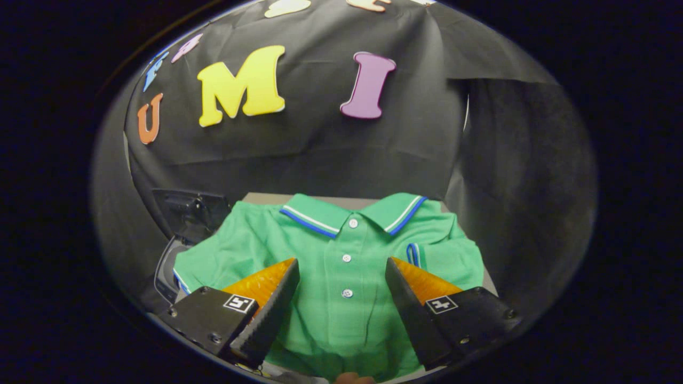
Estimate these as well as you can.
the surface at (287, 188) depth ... 651 millimeters.
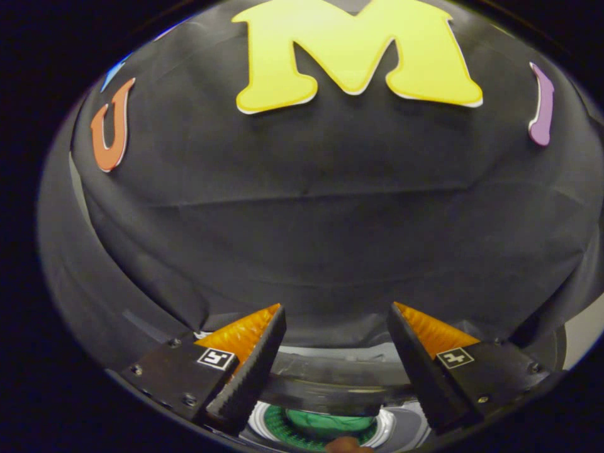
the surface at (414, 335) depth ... 87 millimeters.
